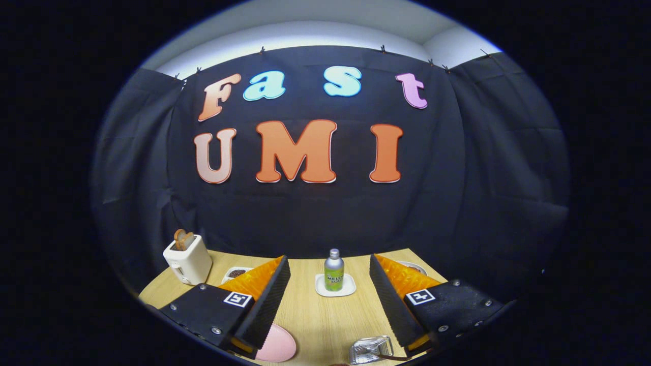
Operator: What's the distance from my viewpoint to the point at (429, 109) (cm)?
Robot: 62.7 centimetres
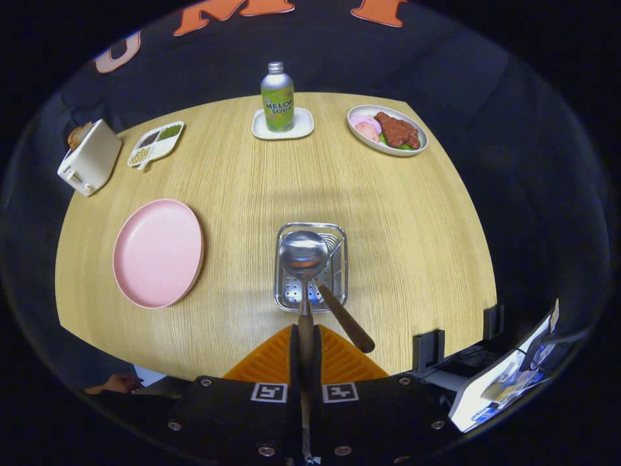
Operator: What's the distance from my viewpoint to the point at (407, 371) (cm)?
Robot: 24.8 centimetres
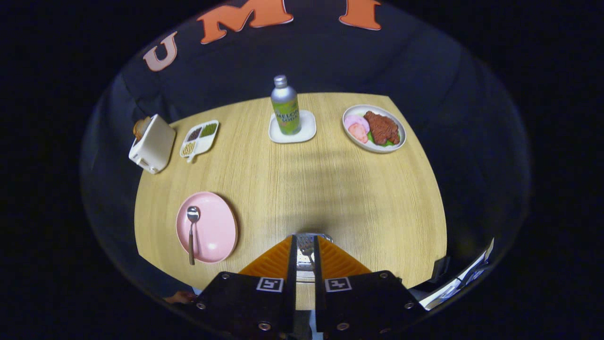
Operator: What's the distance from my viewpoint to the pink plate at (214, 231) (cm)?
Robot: 30.8 centimetres
